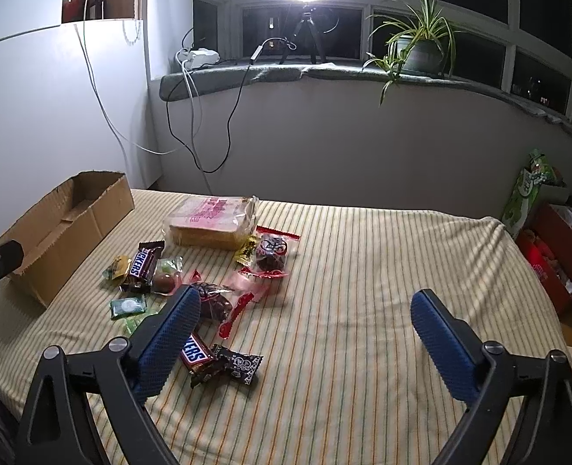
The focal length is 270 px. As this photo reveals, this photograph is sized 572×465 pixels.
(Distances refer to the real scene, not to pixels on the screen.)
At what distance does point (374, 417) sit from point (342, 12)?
4.988 ft

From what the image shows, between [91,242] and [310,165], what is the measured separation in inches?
22.60

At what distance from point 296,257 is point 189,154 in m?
0.586

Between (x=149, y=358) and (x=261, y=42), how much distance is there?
152.8 centimetres

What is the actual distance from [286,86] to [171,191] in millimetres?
511

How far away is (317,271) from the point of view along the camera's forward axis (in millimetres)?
305

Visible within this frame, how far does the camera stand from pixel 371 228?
1.176ft

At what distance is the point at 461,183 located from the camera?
0.678 metres

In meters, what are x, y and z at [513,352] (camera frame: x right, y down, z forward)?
(0.230, 0.131, 0.180)

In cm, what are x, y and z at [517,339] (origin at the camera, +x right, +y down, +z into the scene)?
(24.5, 12.3, 19.0)

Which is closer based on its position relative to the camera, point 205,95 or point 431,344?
point 431,344

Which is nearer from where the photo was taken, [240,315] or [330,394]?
[330,394]

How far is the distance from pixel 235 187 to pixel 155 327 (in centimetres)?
74.9

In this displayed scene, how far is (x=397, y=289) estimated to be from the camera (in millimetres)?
273

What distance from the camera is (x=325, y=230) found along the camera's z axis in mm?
360

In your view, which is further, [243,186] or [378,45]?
[378,45]

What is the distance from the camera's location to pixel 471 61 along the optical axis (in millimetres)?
977

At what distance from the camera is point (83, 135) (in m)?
0.455

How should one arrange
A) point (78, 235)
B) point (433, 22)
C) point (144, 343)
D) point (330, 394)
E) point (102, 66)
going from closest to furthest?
point (144, 343) → point (330, 394) → point (78, 235) → point (102, 66) → point (433, 22)

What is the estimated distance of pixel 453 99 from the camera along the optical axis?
0.538m

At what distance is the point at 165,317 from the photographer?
8.4 cm

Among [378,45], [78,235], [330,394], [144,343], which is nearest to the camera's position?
[144,343]

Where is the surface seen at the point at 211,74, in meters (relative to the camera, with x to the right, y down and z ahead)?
(-0.205, -0.412, 0.602)
